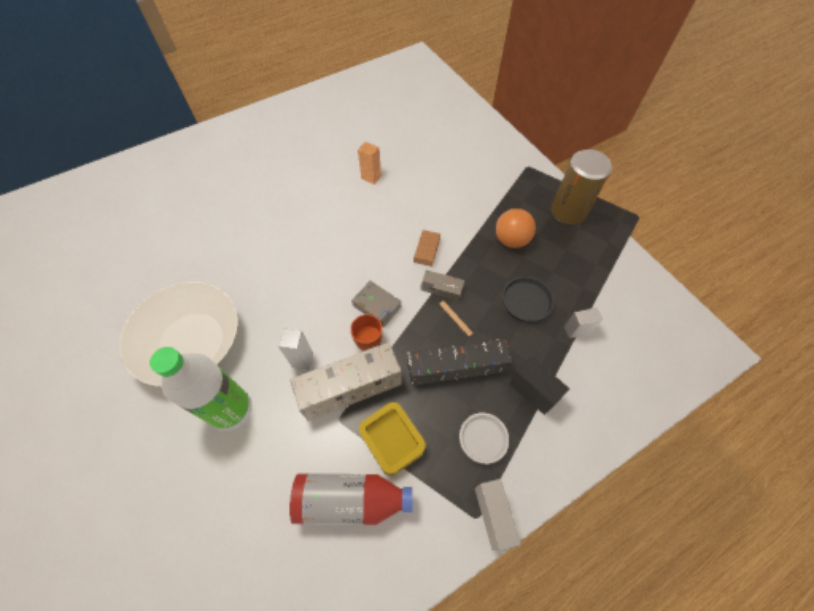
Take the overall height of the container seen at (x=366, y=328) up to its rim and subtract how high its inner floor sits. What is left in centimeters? 3.5 cm.
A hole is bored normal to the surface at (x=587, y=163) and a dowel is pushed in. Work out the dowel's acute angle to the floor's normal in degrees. 1°.
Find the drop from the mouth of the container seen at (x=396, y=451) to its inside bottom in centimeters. 1.5 cm.
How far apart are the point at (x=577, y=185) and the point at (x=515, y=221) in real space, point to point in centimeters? 11.7 cm.
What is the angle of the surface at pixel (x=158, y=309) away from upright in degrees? 42°.
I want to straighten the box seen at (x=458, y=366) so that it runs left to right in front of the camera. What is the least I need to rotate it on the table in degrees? 9°.
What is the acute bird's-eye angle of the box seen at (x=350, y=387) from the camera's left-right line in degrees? 22°.
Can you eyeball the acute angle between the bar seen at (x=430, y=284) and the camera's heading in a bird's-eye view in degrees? 72°.
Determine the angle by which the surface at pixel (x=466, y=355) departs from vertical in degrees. 90°.
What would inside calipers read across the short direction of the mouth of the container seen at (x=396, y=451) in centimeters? 5.0 cm.
